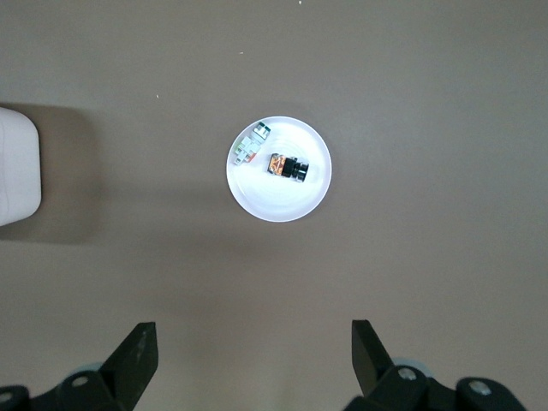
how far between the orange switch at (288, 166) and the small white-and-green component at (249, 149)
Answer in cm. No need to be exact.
Roughly 7 centimetres.
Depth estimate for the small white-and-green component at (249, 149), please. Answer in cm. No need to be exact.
Roughly 56 centimetres.
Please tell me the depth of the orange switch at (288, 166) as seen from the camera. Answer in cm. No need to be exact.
Roughly 57 centimetres.
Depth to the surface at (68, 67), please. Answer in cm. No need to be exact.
Roughly 59 centimetres.
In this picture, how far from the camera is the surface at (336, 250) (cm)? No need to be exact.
Roughly 61 centimetres.
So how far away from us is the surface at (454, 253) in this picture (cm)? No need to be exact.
Roughly 61 centimetres.
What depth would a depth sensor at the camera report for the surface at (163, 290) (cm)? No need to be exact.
Roughly 64 centimetres.
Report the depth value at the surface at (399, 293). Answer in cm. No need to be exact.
Roughly 62 centimetres.
